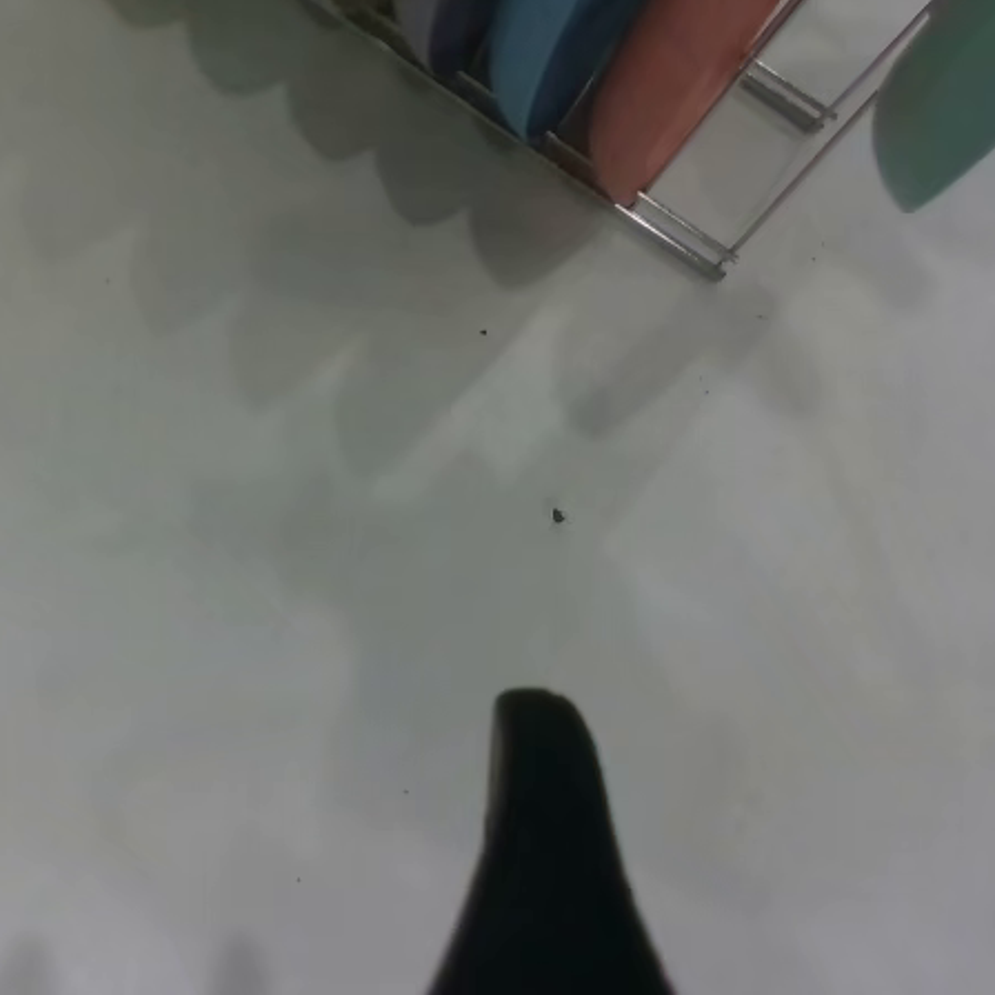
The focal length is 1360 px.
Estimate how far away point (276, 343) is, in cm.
42.9
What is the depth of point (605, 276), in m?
0.473
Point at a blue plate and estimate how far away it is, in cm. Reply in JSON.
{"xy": [565, 18], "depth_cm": 33.1}
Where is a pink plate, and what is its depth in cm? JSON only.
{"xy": [698, 52], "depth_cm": 34.7}
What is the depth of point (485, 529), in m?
0.423
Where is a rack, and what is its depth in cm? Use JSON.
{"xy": [685, 243], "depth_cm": 48.6}
